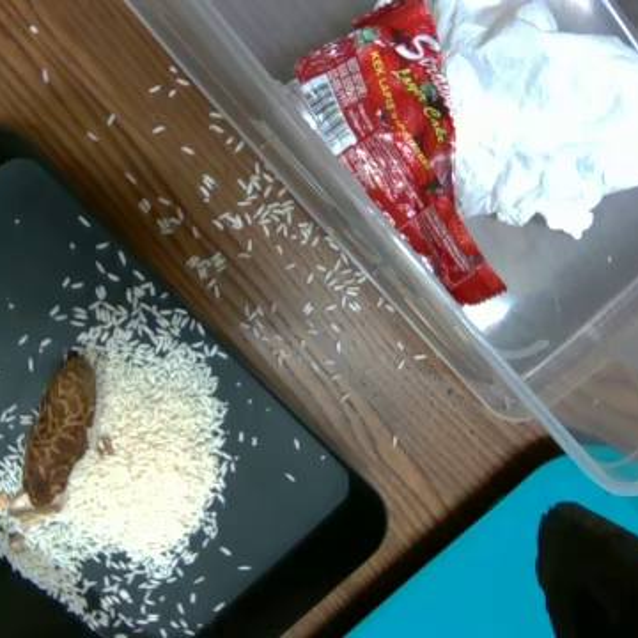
**Question:** would 100 mm of forward travel leave the gripper short of the red wrapper near (374, 82)
**Answer:** yes

**Question:** to reach the red wrapper near (374, 82) do the jaws go right?
**Answer:** yes

